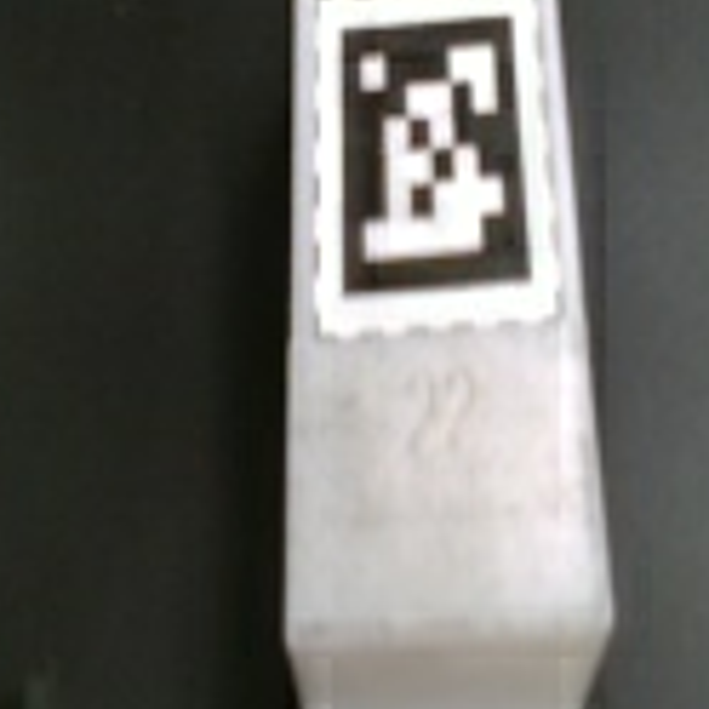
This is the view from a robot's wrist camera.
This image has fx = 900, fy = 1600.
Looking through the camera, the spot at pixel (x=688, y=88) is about 13.3 centimeters away.
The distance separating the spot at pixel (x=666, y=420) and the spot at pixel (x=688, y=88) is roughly 3.1 centimeters.
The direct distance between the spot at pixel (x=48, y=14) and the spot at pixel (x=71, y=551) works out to 5.2 centimeters.
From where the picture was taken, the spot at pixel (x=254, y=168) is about 13.4 centimeters away.
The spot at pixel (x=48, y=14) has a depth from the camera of 14.4 centimeters.
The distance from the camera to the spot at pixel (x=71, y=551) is 12.1 centimeters.
